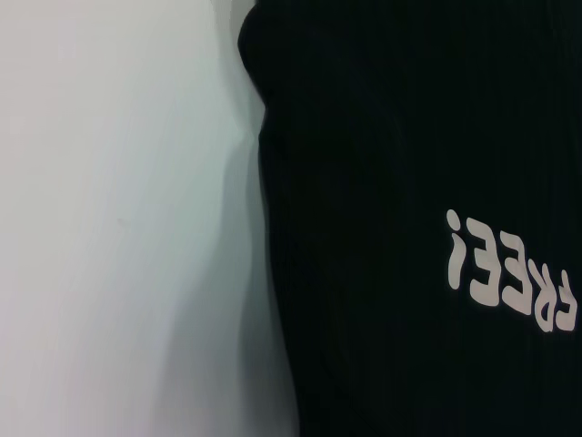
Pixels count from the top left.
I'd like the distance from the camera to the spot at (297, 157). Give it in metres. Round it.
0.24 meters

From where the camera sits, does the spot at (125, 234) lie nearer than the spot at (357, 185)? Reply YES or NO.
YES

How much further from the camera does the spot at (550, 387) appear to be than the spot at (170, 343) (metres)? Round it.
0.18 meters

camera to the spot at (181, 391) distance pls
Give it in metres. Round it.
0.19 meters

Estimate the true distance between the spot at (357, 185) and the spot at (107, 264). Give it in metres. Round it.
0.12 meters

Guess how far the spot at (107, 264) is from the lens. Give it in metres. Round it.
0.18 meters

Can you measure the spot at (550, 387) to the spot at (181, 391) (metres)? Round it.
0.29 meters

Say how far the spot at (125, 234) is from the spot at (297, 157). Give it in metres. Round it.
0.08 meters

